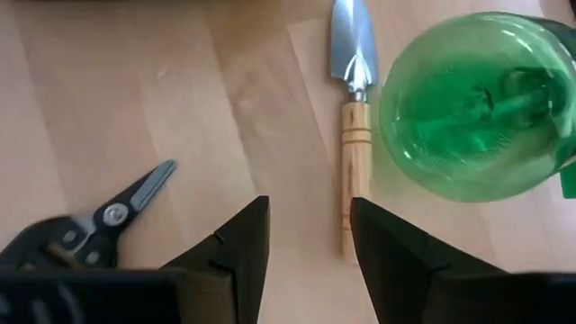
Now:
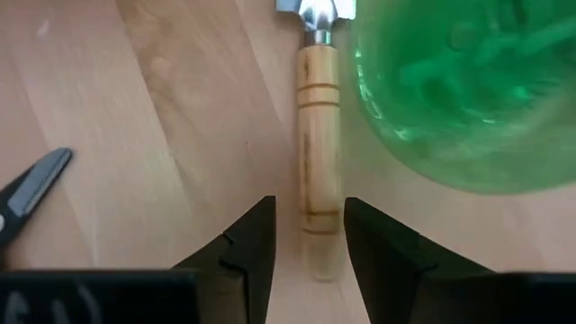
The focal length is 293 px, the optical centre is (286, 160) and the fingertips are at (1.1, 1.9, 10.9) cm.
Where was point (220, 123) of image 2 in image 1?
[285, 150]
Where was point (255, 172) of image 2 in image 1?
[309, 186]
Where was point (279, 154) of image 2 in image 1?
[324, 172]
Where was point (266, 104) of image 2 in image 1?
[318, 138]
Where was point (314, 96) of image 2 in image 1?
[356, 136]
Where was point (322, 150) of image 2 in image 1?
[360, 174]
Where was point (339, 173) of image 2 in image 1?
[371, 189]
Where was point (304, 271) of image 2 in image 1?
[344, 259]
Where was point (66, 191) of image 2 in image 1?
[169, 194]
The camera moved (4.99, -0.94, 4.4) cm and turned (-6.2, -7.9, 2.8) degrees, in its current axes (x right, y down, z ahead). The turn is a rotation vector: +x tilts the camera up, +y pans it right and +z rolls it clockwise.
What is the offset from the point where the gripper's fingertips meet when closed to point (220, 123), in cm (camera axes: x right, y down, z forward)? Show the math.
In image 1: (285, 150)
Lens distortion: small
With the camera's turn undone = (285, 150) rotated by (6.2, 7.9, -2.8) degrees = (325, 117)
Disparity in x = 325 − 220 = 105 px
Pixels from centre = 325 − 286 = 39 px
Depth = (focal length × move right − pixels from centre × move ahead) / disparity = (293 × 4.99 − 39 × 4.4) / 105 = (1462.07 − 171.6) / 105 = 1290.47 / 105 = 12.3 cm
Right of the camera = (x − centre x) × depth / focal length = (220 − 286) × 12.3 / 293 = -2.8 cm
Down from the camera = (y − centre y) × depth / focal length = (123 − 160) × 12.3 / 293 = -1.6 cm
From the fingertips = (right, down, depth) − fingertips = (-2.8, -1.6, 12.3) − (1.1, 1.9, 10.9) = (-3.9, -3.5, 1.4) cm
Would the fingertips close on that exact spot? no
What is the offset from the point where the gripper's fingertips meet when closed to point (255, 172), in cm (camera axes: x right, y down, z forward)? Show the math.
In image 1: (309, 186)
Lens distortion: small
With the camera's turn undone = (309, 186) rotated by (6.2, 7.9, -2.8) degrees = (351, 152)
Disparity in x = 351 − 255 = 96 px
Pixels from centre = 351 − 286 = 65 px
Depth = (focal length × move right − pixels from centre × move ahead) / disparity = (293 × 4.99 − 65 × 4.4) / 96 = (1462.07 − 286) / 96 = 1176.07 / 96 = 12.3 cm
Right of the camera = (x − centre x) × depth / focal length = (255 − 286) × 12.3 / 293 = -1.3 cm
Down from the camera = (y − centre y) × depth / focal length = (172 − 160) × 12.3 / 293 = 0.5 cm
From the fingertips = (right, down, depth) − fingertips = (-1.3, 0.5, 12.3) − (1.1, 1.9, 10.9) = (-2.4, -1.4, 1.4) cm
Would the fingertips close on that exact spot? no
